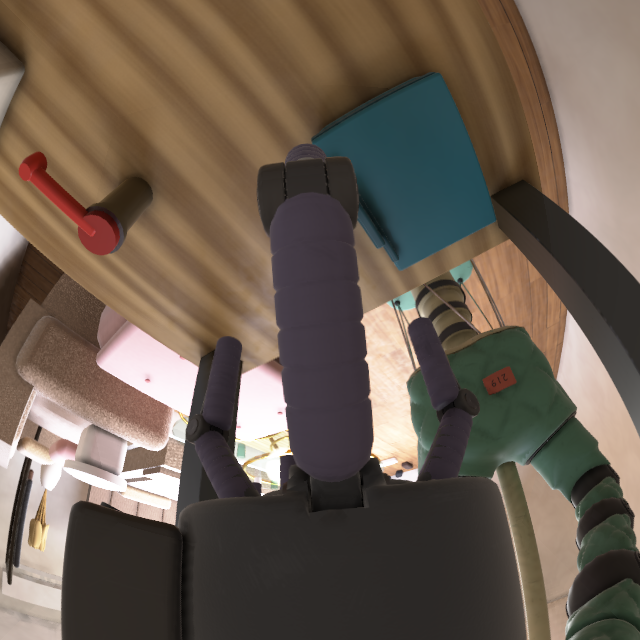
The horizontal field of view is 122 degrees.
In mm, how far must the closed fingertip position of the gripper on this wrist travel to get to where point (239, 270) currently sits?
226

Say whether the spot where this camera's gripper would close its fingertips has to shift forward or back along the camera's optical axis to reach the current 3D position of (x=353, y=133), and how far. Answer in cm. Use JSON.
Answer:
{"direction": "forward", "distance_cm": 6.6}

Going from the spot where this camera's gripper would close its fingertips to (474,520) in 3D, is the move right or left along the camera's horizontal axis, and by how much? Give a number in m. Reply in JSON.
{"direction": "right", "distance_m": 0.025}

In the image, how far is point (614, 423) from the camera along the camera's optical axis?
1.268 metres

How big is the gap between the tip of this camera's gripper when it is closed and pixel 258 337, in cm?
30.2

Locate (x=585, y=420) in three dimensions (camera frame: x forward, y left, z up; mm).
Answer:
(1854, -2416, -914)

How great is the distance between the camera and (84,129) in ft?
0.610

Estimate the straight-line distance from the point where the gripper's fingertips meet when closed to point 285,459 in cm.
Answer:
13.8

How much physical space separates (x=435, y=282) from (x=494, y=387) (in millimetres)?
444

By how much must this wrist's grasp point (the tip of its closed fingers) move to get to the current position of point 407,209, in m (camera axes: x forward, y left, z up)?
(0.117, -0.079, 0.086)

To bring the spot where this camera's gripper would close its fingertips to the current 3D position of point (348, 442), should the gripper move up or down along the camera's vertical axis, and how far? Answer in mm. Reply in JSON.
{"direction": "down", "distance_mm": 31}

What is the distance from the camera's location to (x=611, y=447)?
1346mm

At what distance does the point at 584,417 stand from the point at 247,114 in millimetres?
3159

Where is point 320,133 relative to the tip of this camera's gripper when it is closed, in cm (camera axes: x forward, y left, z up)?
(7.4, 0.0, 13.5)

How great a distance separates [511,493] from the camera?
0.506 m

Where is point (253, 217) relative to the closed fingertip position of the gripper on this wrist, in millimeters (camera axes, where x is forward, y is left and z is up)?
(155, 67, 91)

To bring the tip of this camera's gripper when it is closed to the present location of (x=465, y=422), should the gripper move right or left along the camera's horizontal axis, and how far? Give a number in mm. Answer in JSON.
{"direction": "right", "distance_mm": 58}

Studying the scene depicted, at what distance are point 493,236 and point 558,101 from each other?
3.734ft

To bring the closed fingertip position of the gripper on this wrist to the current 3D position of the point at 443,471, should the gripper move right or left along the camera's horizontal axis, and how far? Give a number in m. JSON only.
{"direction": "right", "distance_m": 0.041}

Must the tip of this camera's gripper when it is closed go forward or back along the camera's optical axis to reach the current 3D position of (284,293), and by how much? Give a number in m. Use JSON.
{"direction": "back", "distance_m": 0.090}
